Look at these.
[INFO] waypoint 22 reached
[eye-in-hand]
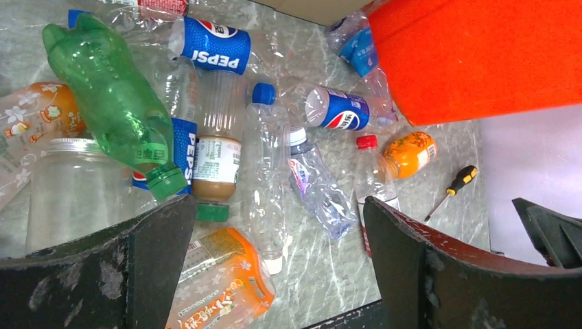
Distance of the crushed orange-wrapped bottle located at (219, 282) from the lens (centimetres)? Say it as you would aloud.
Thirty centimetres.
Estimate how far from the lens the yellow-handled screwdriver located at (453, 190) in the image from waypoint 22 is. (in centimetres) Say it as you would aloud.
Sixty-three centimetres.
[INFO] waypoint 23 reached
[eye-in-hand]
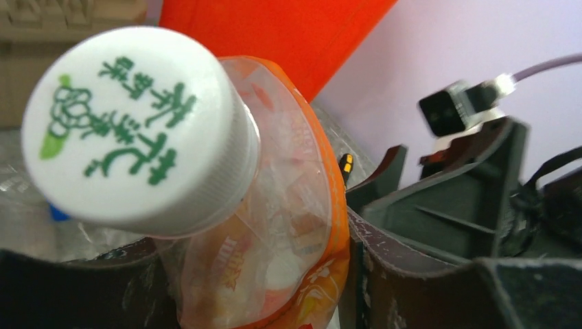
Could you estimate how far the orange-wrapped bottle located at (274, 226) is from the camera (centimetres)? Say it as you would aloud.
Eight centimetres.
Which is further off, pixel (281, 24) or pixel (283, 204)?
Pixel (281, 24).
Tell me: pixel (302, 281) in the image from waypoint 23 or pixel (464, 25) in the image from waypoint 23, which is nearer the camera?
Pixel (302, 281) in the image from waypoint 23.
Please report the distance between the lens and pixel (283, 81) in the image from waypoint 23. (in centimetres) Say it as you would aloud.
Ten centimetres.
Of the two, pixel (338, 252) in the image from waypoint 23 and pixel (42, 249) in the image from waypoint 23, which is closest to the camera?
Pixel (338, 252) in the image from waypoint 23.
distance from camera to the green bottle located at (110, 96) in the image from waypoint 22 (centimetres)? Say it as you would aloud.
Twenty-three centimetres.
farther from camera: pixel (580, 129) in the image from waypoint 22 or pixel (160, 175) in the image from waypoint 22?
Pixel (580, 129) in the image from waypoint 22.
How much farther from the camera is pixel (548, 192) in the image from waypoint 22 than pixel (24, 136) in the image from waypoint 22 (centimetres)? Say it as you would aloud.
Forty-six centimetres.
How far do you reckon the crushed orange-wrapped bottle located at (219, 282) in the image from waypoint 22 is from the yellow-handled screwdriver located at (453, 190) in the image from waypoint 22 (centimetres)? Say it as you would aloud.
Fifty-four centimetres.
